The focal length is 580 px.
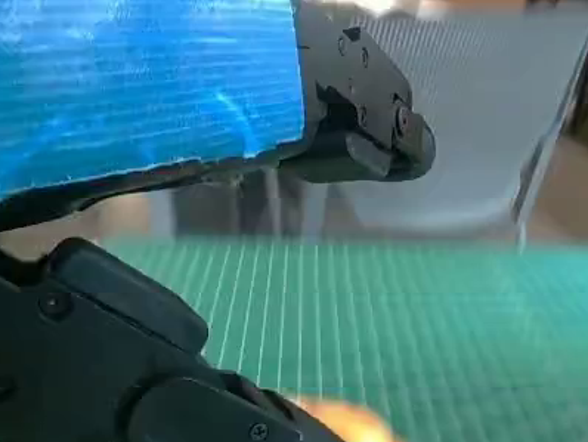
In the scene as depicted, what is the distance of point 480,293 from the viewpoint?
33.2cm

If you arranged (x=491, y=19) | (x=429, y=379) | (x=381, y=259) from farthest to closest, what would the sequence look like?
(x=491, y=19) > (x=381, y=259) > (x=429, y=379)

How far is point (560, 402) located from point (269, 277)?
0.167 metres

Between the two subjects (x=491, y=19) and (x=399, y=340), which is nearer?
(x=399, y=340)

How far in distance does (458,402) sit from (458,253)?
143mm

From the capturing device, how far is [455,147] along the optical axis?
3.047 ft

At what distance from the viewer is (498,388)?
0.258 metres

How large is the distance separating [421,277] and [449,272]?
2.0 centimetres

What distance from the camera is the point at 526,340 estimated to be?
29.1 cm

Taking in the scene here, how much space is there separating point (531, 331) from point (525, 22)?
0.676m

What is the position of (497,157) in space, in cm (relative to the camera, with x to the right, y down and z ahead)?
(33.7, -10.5, 96.0)

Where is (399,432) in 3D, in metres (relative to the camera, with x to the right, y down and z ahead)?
(0.043, 0.086, 0.232)

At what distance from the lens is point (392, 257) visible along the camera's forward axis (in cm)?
36.6

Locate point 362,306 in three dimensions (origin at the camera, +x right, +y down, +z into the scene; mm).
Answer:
(38, 47, 315)

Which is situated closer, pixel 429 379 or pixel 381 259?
pixel 429 379

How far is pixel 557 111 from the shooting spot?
0.935m

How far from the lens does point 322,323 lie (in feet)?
0.988

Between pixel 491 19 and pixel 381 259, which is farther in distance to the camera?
pixel 491 19

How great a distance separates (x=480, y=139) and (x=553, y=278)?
62.8 centimetres

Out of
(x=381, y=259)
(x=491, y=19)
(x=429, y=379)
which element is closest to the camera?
(x=429, y=379)

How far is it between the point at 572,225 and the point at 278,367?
6.243 ft

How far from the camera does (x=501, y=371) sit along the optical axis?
269mm

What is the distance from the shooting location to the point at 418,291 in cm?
33.2
